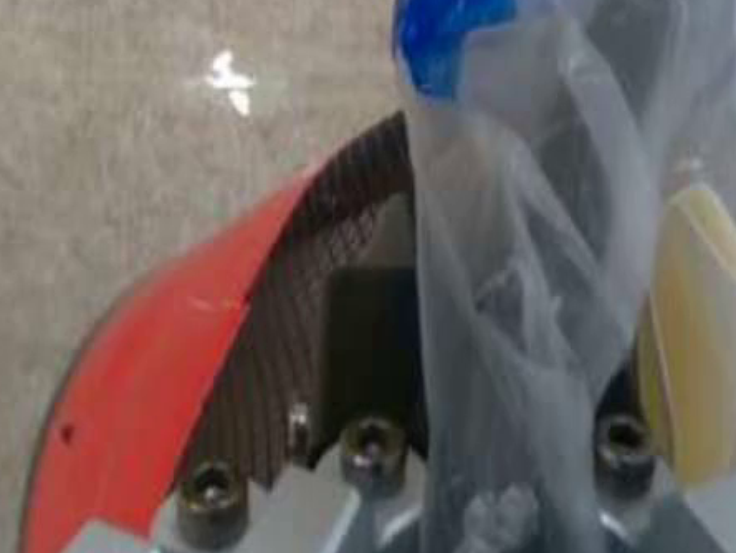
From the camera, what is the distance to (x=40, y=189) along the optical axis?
42.7 cm

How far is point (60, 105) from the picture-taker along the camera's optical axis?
44.2 cm

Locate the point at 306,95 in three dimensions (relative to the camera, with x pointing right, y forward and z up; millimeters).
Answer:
(-38, 506, 85)

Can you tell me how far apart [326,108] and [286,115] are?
0.089 feet

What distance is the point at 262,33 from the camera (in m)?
0.505

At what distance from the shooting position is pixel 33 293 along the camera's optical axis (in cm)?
41.3

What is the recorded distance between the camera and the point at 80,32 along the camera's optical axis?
45.7 centimetres

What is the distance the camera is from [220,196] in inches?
18.41

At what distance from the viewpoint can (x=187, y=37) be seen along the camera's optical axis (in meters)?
0.483

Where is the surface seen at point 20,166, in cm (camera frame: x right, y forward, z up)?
(-18.2, 42.5, 4.4)

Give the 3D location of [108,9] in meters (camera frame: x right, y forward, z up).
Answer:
(-0.150, 0.468, 0.116)

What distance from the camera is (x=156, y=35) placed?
0.475 metres

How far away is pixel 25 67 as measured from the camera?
440 mm

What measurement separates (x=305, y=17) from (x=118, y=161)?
145 mm
